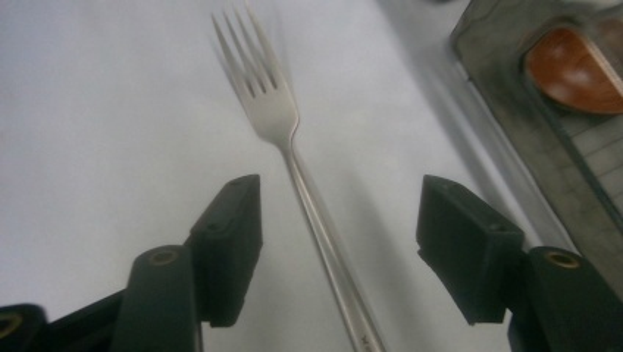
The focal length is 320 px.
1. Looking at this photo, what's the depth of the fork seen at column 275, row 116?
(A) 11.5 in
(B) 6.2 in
B
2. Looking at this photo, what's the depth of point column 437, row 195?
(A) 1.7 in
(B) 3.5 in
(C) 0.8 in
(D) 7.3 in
B
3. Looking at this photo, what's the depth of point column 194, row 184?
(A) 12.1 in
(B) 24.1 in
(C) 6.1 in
C
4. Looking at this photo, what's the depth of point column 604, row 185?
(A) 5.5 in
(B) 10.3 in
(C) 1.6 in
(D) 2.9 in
A
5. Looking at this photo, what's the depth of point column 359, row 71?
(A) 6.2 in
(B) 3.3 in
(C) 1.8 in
A
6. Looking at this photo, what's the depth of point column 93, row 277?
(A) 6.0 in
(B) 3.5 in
A
